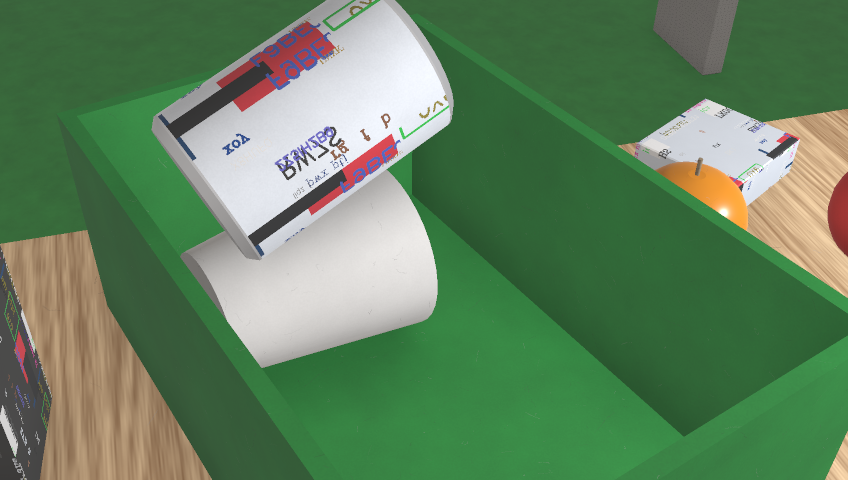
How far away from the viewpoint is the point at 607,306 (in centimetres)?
45.0

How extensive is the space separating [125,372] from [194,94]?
164 millimetres

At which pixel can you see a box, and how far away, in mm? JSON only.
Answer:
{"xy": [723, 146], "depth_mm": 587}

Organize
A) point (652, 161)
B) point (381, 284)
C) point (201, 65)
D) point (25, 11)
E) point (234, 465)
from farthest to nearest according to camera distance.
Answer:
point (25, 11), point (201, 65), point (652, 161), point (381, 284), point (234, 465)

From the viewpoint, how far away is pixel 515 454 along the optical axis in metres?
0.425

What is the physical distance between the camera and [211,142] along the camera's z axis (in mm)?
357

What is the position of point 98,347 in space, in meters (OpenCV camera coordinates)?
(-0.167, 0.055, 0.478)

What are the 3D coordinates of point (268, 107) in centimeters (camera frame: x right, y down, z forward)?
(-6.1, -5.2, 36.1)

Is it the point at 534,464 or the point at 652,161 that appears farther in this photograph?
the point at 652,161

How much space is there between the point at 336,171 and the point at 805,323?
19.0 centimetres

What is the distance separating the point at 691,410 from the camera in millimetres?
423

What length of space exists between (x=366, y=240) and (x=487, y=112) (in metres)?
0.103

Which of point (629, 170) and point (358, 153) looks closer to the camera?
point (358, 153)

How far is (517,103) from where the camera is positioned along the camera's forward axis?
1.491ft

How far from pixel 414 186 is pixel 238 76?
0.716 feet

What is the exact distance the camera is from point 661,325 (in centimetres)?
42.0

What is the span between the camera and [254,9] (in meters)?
2.683

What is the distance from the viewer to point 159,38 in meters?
2.530
